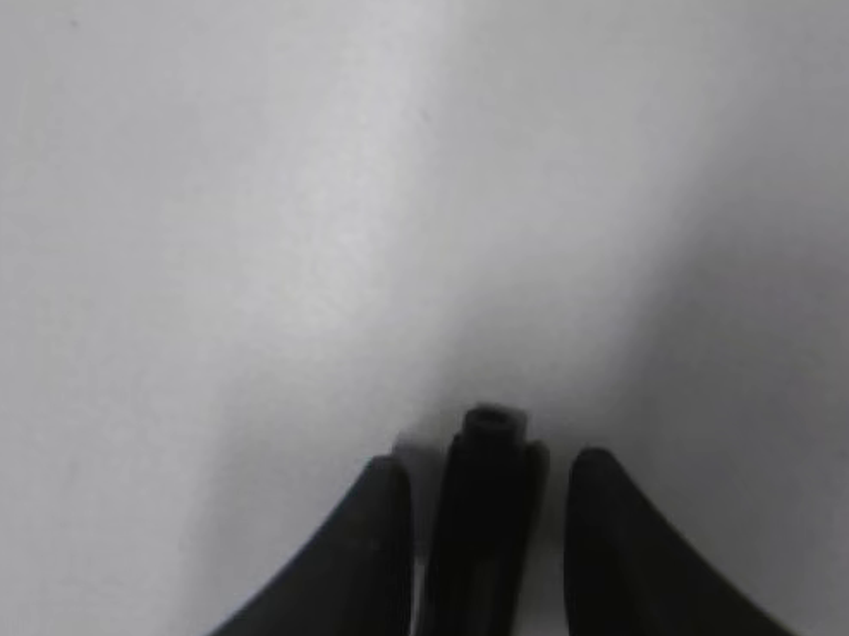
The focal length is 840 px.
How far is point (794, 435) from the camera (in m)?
0.12
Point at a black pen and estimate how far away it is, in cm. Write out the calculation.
Position in the image: (492, 480)
Endpoints: (421, 591), (514, 610)
Apparent span = sqrt((514 - 421)^2 + (610 - 591)^2) = 95 px
Real span: about 1.4 cm
Distance = focal length * real span / apparent span = 840 * 1.4 / 95 = 12.4 cm
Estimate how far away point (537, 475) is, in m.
0.12
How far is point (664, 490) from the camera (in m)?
0.12
